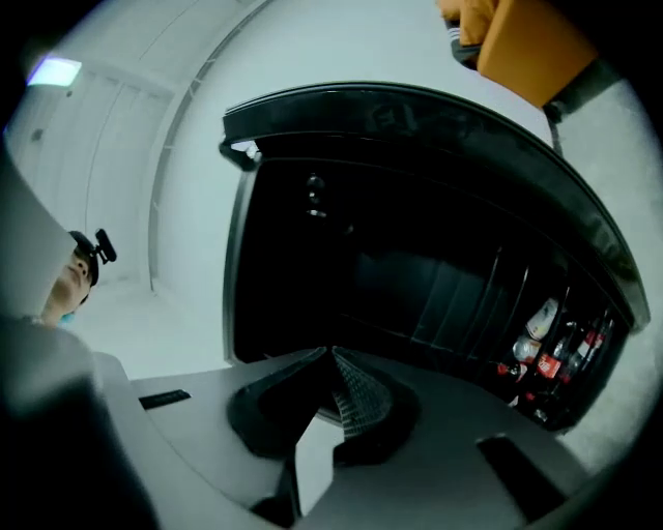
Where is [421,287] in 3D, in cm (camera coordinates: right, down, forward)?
(24.7, 5.4, 39.7)

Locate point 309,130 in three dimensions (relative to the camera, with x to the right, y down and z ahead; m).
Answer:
(-0.022, -0.131, 0.120)

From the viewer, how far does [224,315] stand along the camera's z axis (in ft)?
0.69

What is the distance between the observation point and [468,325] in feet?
1.20

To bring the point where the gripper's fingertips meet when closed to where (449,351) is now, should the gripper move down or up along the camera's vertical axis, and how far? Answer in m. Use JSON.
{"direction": "down", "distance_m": 0.207}

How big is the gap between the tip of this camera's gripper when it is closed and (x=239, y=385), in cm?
6.4

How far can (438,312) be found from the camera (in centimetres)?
38.9

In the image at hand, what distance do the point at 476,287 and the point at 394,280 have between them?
9.81 inches

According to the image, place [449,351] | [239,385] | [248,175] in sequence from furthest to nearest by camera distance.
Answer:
[449,351] → [248,175] → [239,385]

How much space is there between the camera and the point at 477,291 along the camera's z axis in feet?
1.16

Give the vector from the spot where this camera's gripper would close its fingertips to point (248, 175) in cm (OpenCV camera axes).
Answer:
(-10.6, -17.8, 7.2)

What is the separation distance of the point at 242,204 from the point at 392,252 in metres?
0.36

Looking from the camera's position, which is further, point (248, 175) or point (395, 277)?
point (395, 277)

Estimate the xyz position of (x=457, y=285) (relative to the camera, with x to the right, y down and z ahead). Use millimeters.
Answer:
(352, 49, 369)

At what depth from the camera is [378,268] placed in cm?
42.4

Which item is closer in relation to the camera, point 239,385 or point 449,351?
point 239,385

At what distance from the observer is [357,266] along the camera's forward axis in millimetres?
436

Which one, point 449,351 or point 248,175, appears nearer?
point 248,175

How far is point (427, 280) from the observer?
1.286ft

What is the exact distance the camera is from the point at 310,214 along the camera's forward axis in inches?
9.05

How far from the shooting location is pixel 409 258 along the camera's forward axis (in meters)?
0.40

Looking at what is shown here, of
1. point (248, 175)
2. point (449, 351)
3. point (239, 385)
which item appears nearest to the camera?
point (239, 385)

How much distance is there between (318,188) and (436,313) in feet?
1.45

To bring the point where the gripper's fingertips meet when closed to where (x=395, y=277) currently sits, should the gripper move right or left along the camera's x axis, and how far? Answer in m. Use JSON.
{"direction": "right", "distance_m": 0.182}

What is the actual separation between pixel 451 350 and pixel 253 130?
662mm

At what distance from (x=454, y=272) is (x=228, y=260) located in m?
0.51

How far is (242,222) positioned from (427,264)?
0.43 meters
